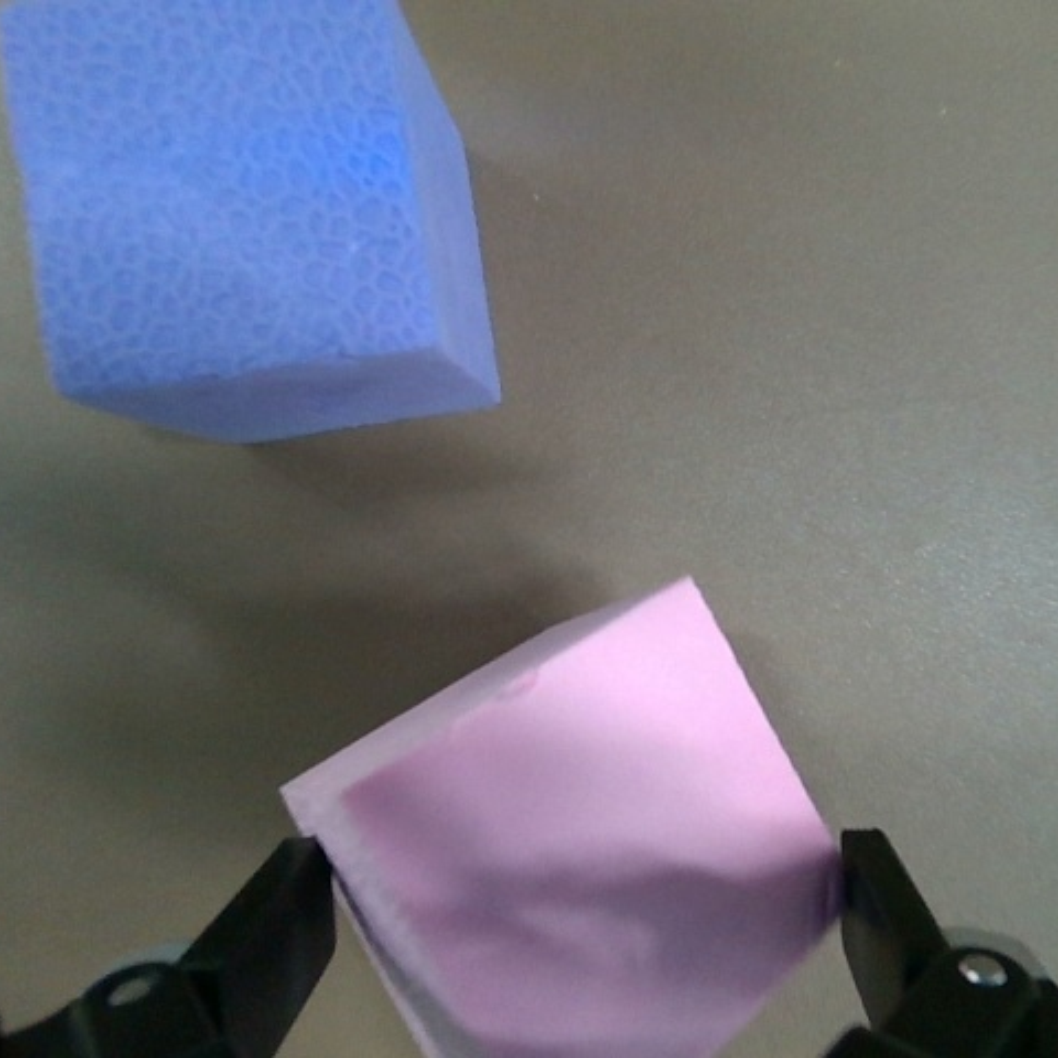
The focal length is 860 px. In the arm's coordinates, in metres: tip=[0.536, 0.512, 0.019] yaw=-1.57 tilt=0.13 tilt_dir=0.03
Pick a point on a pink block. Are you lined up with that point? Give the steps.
Pink block: at (585, 854)
Spot straight below the gripper: (590, 842)
Gap right in the picture ≈ 0.001 m
Gap up in the picture ≈ 0.011 m
Picture right, in the arm's axes = (cos(yaw), sin(yaw)) = (cos(-1.57), sin(-1.57)) = (0.001, -1.000)
Picture up, in the arm's axes = (-sin(yaw), cos(yaw)) = (1.000, 0.001)
Move = gap right × picture right + gap up × picture up = 0.001 × (0.001, -1.000) + 0.011 × (1.000, 0.001) = (0.011, -0.001) m
Target = tip + move = (0.536, 0.512) + (0.011, -0.001) = (0.547, 0.511) m
Length of the move = √(0.011² + (-0.001)²) = 0.011 m
Lined up (within 0.02 m)? 0.011 < 0.02, so yes
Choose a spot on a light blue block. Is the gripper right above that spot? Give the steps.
Light blue block: at (256, 243)
Spot straight below the gripper: (590, 842)
Gap right in the picture ≈ -0.046 m
Gap up in the picture ≈ 0.102 m
Picture right, in the arm's axes = (cos(yaw), sin(yaw)) = (cos(-1.57), sin(-1.57)) = (0.001, -1.000)
Picture up, in the arm's axes = (-sin(yaw), cos(yaw)) = (1.000, 0.001)
Move = gap right × picture right + gap up × picture up = -0.046 × (0.001, -1.000) + 0.102 × (1.000, 0.001) = (0.102, 0.046) m
Target = tip + move = (0.536, 0.512) + (0.102, 0.046) = (0.638, 0.558) m
Length of the move = √(0.102² + 0.046²) = 0.112 m
Lined up (within 0.02 m)? 0.112 ≥ 0.02, so no
